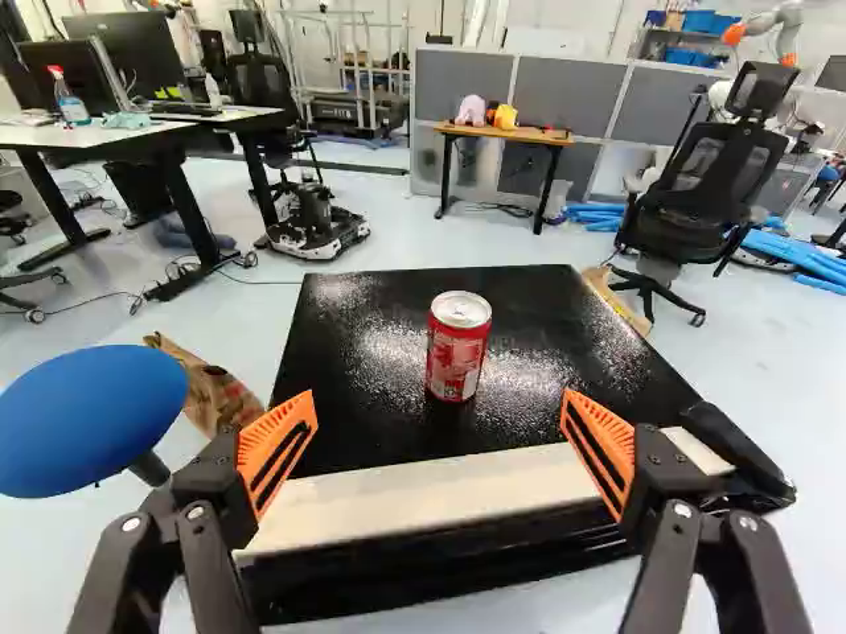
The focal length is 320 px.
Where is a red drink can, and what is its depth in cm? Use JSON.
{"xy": [459, 354], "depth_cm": 29.0}
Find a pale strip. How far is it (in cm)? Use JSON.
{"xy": [423, 497], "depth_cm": 25.6}
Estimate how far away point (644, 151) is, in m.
2.649
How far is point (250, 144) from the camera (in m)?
1.837
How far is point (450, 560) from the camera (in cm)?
23.1
